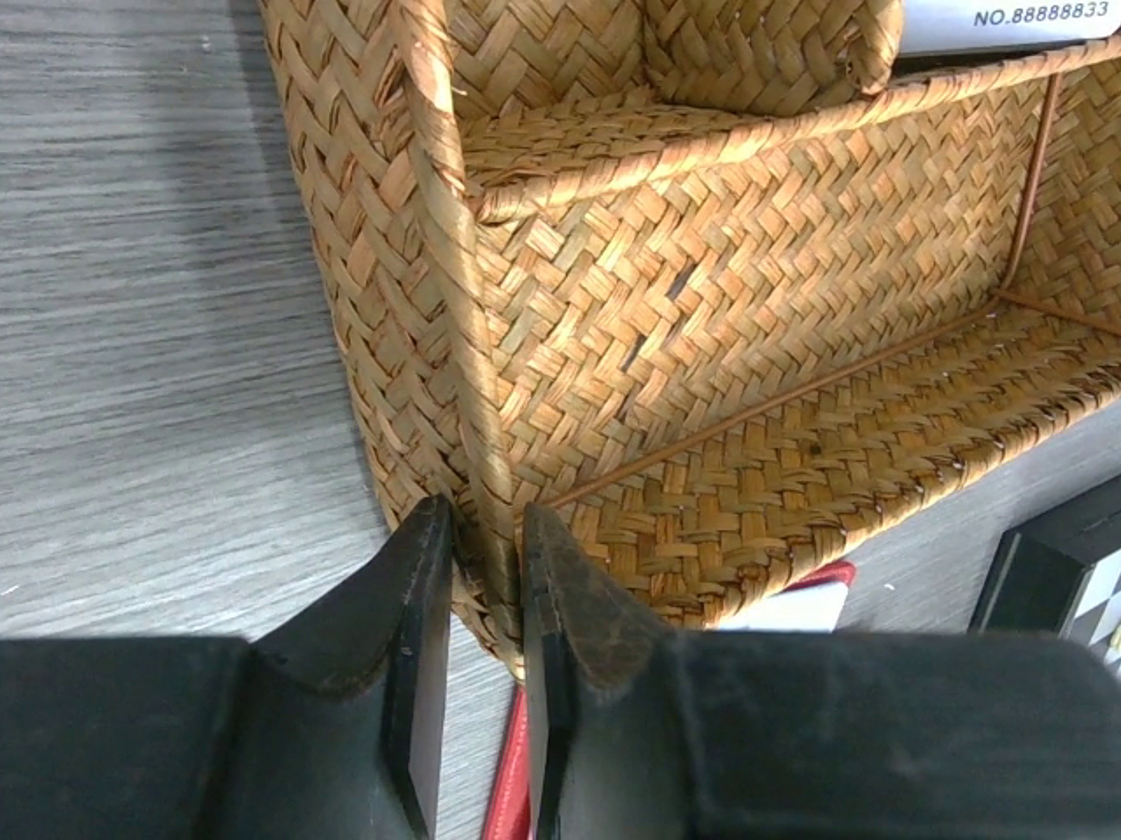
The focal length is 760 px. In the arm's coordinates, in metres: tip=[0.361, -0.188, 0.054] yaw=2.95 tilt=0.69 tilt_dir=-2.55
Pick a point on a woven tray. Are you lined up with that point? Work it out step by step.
Woven tray: at (715, 324)
Spot straight below the gripper: (398, 441)
Error right in the picture ≈ 0.098 m
Error up in the picture ≈ 0.016 m
Picture right, in the arm's axes = (cos(yaw), sin(yaw)) = (cos(2.95), sin(2.95)) = (-0.982, 0.190)
Picture up, in the arm's axes = (-sin(yaw), cos(yaw)) = (-0.190, -0.982)
Move = error right × picture right + error up × picture up = 0.098 × (-0.982, 0.190) + 0.016 × (-0.190, -0.982) = (-0.099, 0.003) m
Target = tip + move = (0.361, -0.188) + (-0.099, 0.003) = (0.262, -0.185) m
Length of the move = √((-0.099)² + 0.003²) = 0.099 m
Lined up (within 0.02 m)? 0.099 ≥ 0.02, so no
